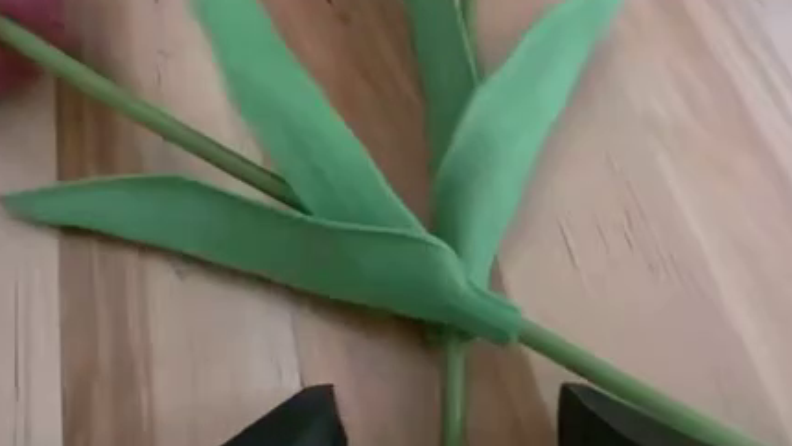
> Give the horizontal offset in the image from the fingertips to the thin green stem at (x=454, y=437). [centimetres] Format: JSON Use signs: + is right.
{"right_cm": -0.1}
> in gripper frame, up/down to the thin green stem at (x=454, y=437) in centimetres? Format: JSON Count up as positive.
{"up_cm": -0.3}
